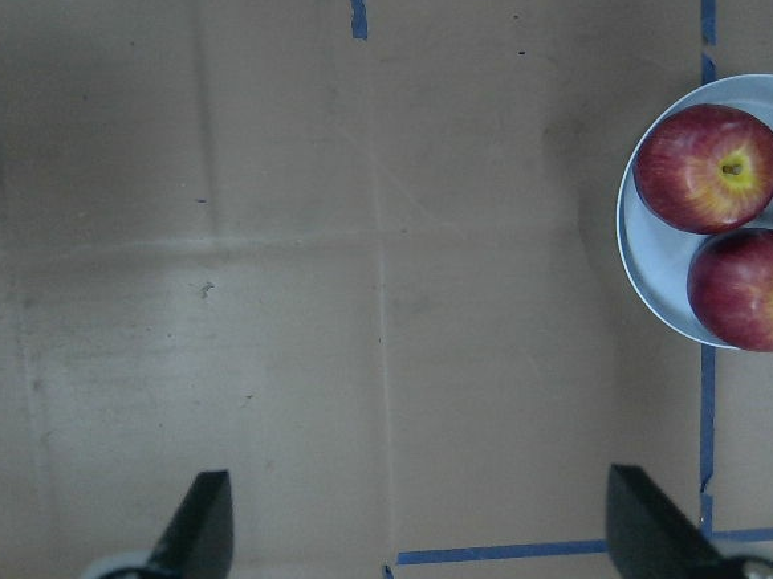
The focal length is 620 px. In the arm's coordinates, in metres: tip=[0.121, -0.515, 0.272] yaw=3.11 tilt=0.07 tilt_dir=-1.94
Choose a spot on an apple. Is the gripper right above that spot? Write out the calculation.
Apple: pixel (707, 164)
Spot straight below the gripper: (382, 329)
Gap right in the picture ≈ 0.187 m
Gap up in the picture ≈ 0.102 m
Picture right, in the arm's axes = (cos(yaw), sin(yaw)) = (cos(3.11), sin(3.11)) = (-1.000, 0.032)
Picture up, in the arm's axes = (-sin(yaw), cos(yaw)) = (-0.032, -1.000)
Move = gap right × picture right + gap up × picture up = 0.187 × (-1.000, 0.032) + 0.102 × (-0.032, -1.000) = (-0.190, -0.096) m
New position = tip + move = (0.121, -0.515) + (-0.190, -0.096) = (-0.069, -0.611) m
Length of the move = √((-0.190)² + (-0.096)²) = 0.213 m
Lined up (within 0.02 m)? 0.213 ≥ 0.02, so no
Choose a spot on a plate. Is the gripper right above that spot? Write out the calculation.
Plate: pixel (656, 251)
Spot straight below the gripper: (382, 329)
Gap right in the picture ≈ 0.189 m
Gap up in the picture ≈ 0.051 m
Picture right, in the arm's axes = (cos(yaw), sin(yaw)) = (cos(3.11), sin(3.11)) = (-1.000, 0.032)
Picture up, in the arm's axes = (-sin(yaw), cos(yaw)) = (-0.032, -1.000)
Move = gap right × picture right + gap up × picture up = 0.189 × (-1.000, 0.032) + 0.051 × (-0.032, -1.000) = (-0.191, -0.045) m
New position = tip + move = (0.121, -0.515) + (-0.191, -0.045) = (-0.070, -0.560) m
Length of the move = √((-0.191)² + (-0.045)²) = 0.196 m
Lined up (within 0.02 m)? 0.196 ≥ 0.02, so no
